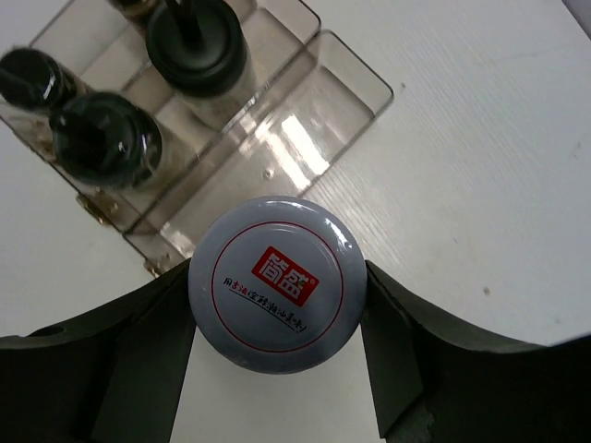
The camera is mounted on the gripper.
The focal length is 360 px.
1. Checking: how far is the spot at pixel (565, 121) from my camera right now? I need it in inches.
Maybe 13.3 inches.
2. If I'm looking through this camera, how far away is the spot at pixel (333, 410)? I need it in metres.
The depth is 0.340 metres.
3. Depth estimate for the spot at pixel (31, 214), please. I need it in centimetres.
About 34.1 centimetres from the camera.
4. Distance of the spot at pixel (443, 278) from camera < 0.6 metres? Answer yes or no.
yes
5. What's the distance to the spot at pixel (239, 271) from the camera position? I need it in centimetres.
About 12.1 centimetres from the camera.
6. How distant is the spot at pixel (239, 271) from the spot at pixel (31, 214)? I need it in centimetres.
Looks like 32.1 centimetres.
